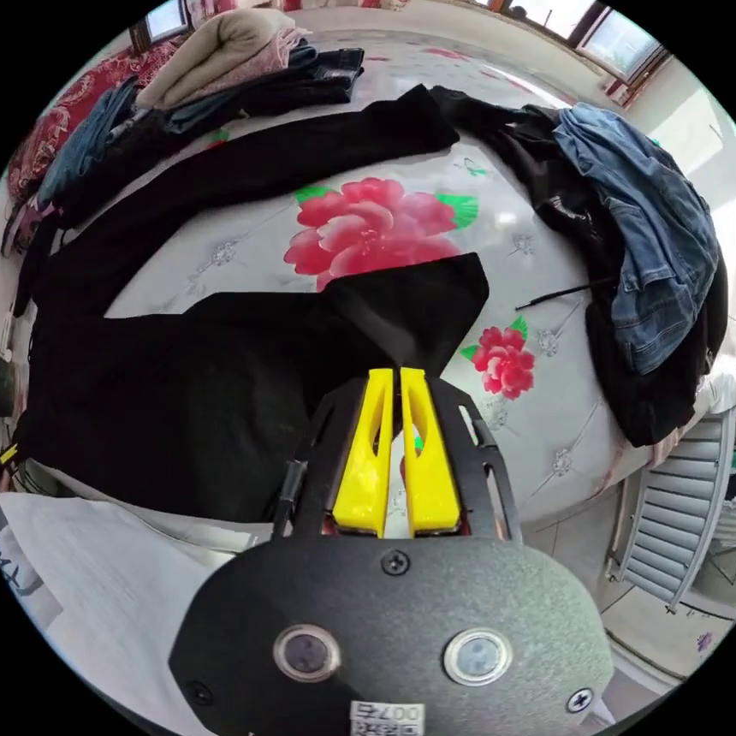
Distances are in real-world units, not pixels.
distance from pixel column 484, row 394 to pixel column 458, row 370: 35 mm
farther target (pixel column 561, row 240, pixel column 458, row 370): pixel column 561, row 240
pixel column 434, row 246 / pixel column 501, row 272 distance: 80 mm
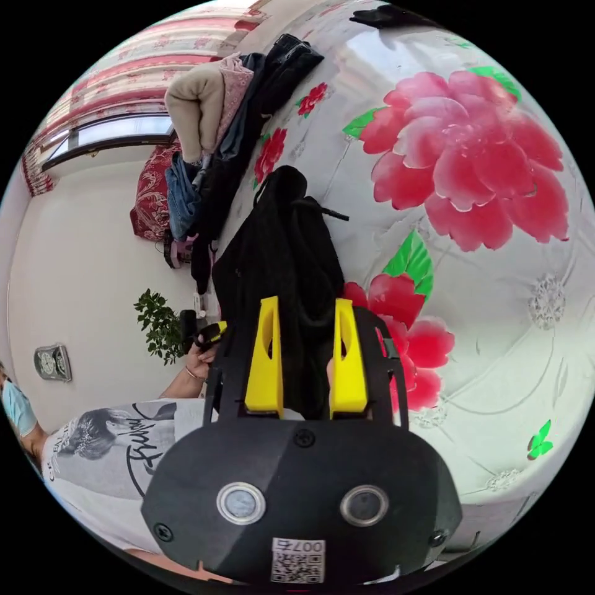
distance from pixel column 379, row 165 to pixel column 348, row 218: 57 mm
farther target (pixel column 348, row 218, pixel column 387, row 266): pixel column 348, row 218
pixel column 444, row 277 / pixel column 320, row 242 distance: 108 mm
